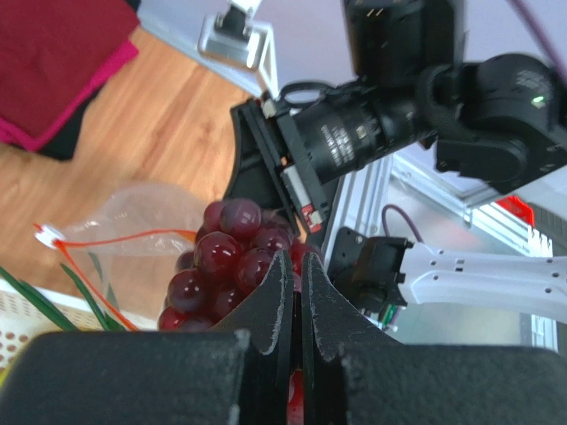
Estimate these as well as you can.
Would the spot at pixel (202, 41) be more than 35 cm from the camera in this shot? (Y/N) N
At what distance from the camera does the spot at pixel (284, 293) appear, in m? Depth: 0.101 m.
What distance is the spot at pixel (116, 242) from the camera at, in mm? It's roughly 473 mm from the lens.
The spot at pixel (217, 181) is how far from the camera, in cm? 55.9 cm.
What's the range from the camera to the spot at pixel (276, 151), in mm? I'd say 258 mm.
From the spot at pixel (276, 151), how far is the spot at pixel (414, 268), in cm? Best guess: 26.9 cm.
